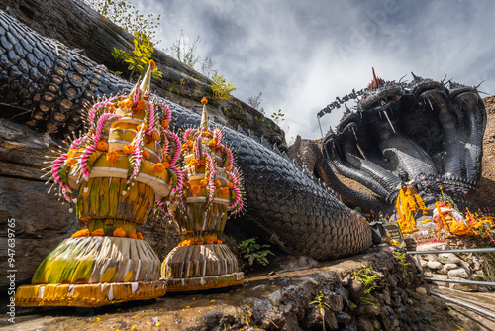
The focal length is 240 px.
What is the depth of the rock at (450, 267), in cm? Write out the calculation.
Edges: (441, 269), (456, 264)
Physical span ≈ 28.2 cm
Span in the image = √((456 - 441)² + (269 - 264)²) = 16 px
Depth = focal length · physical span / span in the image = 240 · 28.2 / 16 = 423.0 cm
